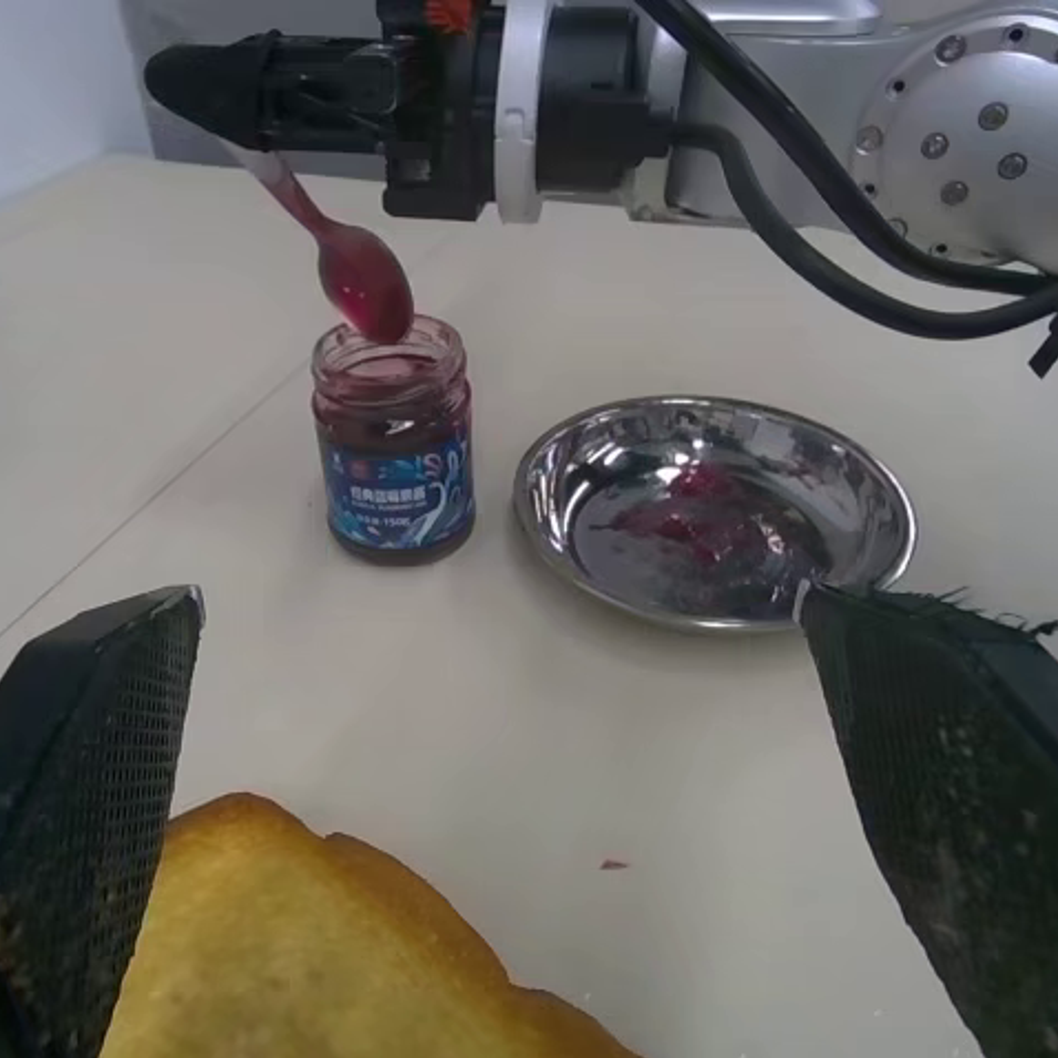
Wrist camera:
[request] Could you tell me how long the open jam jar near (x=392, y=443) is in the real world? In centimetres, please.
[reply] 8.0 cm
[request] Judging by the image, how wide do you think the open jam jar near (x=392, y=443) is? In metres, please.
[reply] 0.053 m
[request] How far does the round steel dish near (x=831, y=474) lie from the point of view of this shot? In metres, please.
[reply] 0.326 m
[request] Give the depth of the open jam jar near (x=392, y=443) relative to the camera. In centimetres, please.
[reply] 28.9 cm
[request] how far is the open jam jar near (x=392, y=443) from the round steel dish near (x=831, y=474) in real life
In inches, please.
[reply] 6.6 in
